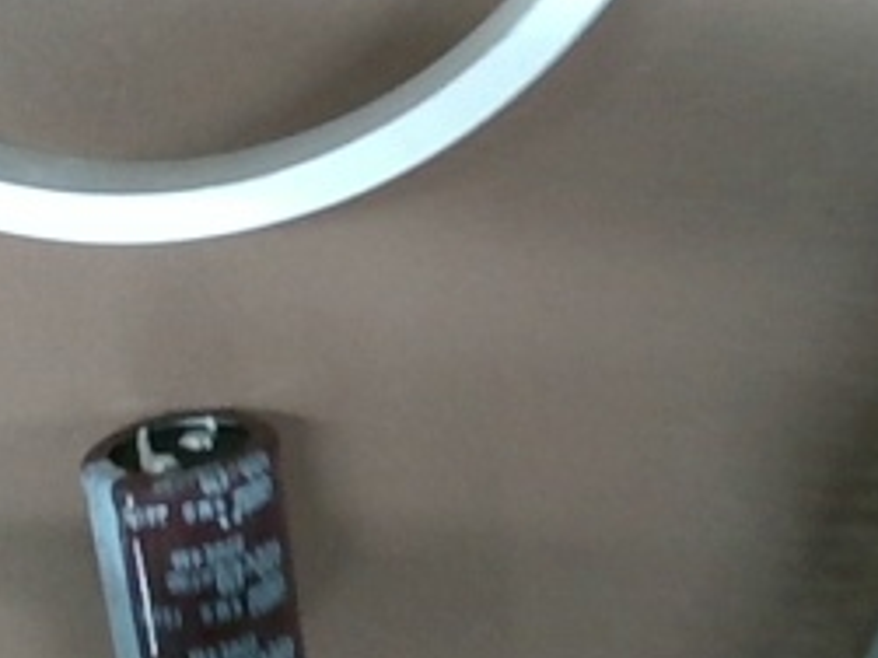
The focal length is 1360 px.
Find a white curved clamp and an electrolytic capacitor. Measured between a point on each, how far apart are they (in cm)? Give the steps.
White curved clamp: at (120, 201), depth ~ 18.7 cm
Electrolytic capacitor: at (197, 579), depth ~ 20.0 cm
Offset across the image ~ 5.5 cm
Depth offset = 20.0 - 18.7 = 1.3 cm
Distance = sqrt(offset across the image**2 + depth offset**2) = sqrt(5.5**2 + 1.3**2) = 5.7 cm
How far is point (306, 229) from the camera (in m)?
0.211
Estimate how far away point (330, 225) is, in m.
0.210
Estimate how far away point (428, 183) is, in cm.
20.8
